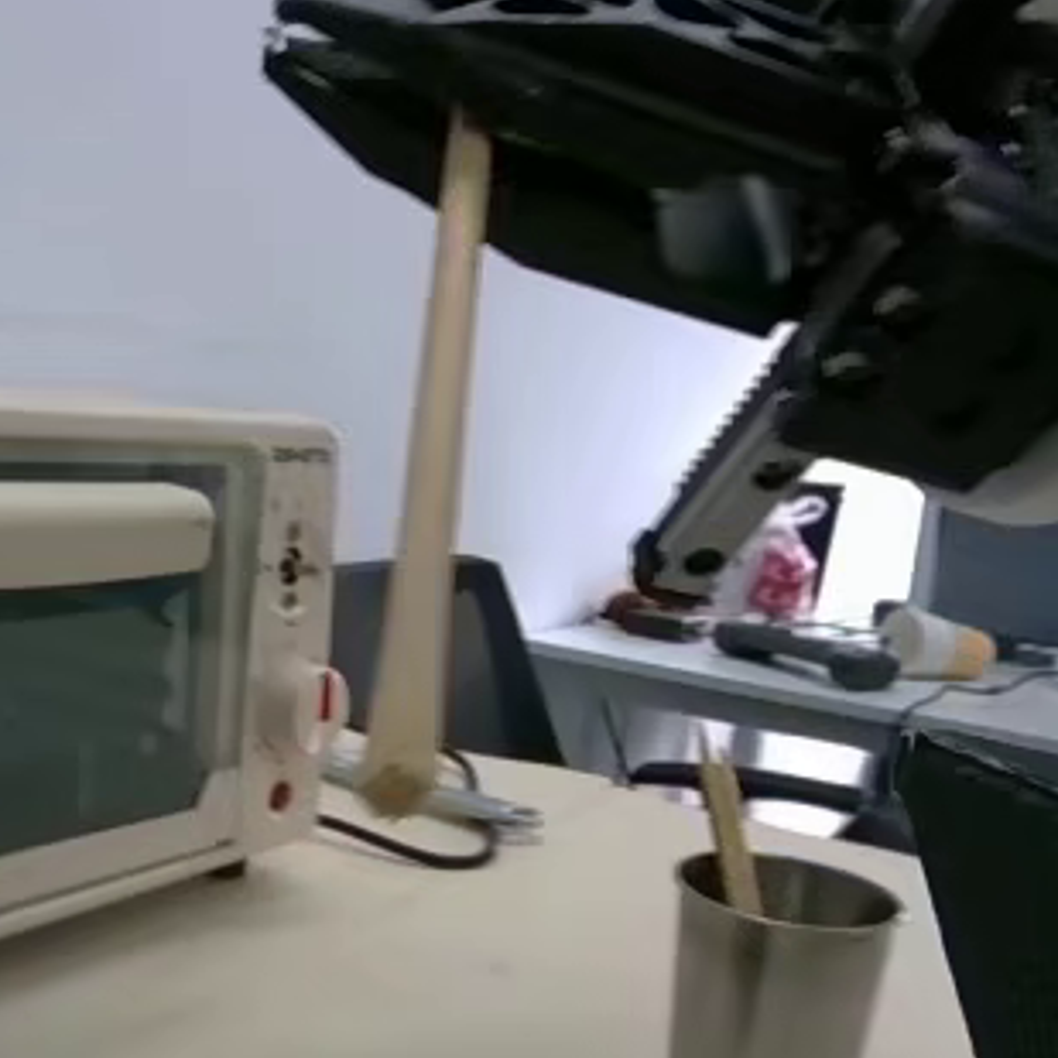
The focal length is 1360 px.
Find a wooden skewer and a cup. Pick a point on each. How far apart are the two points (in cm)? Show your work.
Wooden skewer: pixel (416, 614), depth: about 13.2 cm
Cup: pixel (775, 991), depth: about 36.6 cm
Gap across the image: about 14.2 cm
Depth gap = 36.6 - 13.2 = 23.4 cm
Distance = sqrt(gap across the image^2 + depth gap^2) = sqrt(14.2^2 + 23.4^2) = 27.4 cm
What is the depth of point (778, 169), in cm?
15.8
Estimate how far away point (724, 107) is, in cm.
15.3
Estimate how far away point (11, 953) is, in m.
0.509
